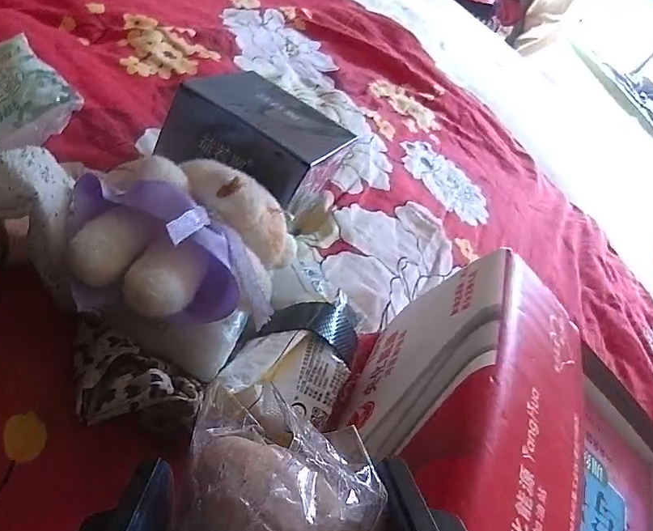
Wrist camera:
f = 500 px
Judging from the image, how far is point (338, 311) from point (601, 197), in mm? Leave out the unit. 883
By how much does the camera's distance to point (601, 197) exceed its distance to point (192, 524), in mm? Leave out the unit. 786
depth check: point (318, 474) vs point (338, 311), which is farther point (338, 311)
Estimate how far from the lens point (222, 274) is. (in mm) Leave out the unit. 136
I'm trying to tell which is farther from the camera, point (512, 29) or point (371, 287). point (512, 29)
How far are point (371, 287) and point (318, 474) from each other, in mm? Leave out the unit. 177
